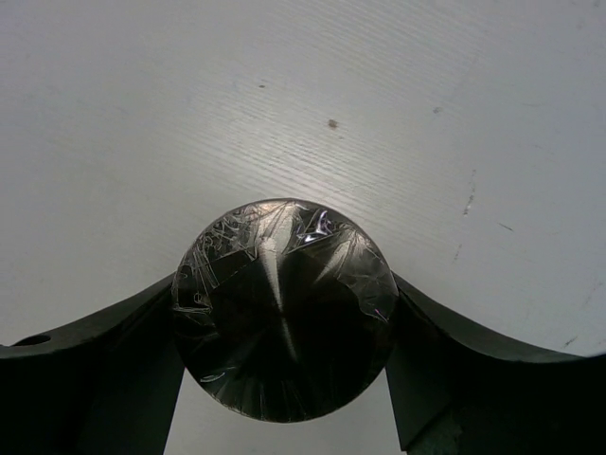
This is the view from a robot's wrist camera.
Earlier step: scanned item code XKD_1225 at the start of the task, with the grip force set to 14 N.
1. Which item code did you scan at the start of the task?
The item code I scanned was XKD_1225.
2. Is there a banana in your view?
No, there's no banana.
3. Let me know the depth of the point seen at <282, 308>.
4.1in.
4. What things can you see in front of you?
A round, shiny dark metallic object, black gripper fingers and a pale, marked surface.
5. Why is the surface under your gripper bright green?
It isn't green; it's pale grey or white.
